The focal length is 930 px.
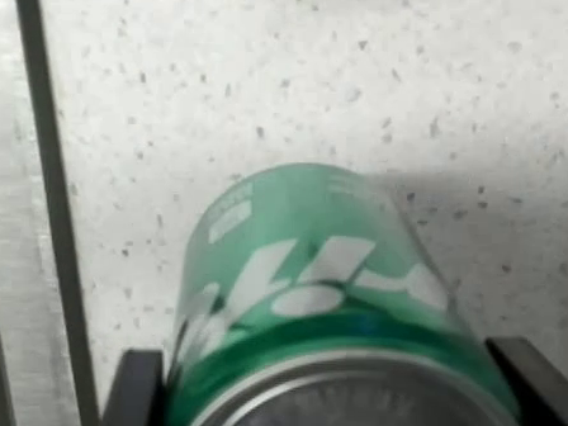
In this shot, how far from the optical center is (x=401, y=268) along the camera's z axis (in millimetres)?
159

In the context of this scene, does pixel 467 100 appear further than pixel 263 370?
Yes

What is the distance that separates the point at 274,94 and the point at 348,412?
0.473ft

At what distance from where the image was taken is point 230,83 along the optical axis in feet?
0.863

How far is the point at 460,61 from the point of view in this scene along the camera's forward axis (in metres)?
0.262

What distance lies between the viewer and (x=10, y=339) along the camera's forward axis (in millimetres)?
283

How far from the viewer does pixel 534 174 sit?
10.67 inches

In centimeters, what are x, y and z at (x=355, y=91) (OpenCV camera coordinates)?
(1.9, -3.3, 26.4)

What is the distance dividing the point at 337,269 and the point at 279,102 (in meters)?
0.118

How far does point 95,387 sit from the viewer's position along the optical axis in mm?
291

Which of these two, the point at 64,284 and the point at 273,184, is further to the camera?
the point at 64,284

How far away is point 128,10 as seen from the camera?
0.844 feet

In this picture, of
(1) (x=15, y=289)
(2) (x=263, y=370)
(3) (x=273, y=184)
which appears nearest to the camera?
(2) (x=263, y=370)

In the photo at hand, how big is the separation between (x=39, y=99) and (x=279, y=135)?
2.72 inches

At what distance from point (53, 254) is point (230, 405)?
15.6cm

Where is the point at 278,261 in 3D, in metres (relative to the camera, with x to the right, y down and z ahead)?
(-0.001, 0.008, 0.159)

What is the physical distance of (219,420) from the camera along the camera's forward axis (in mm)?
133
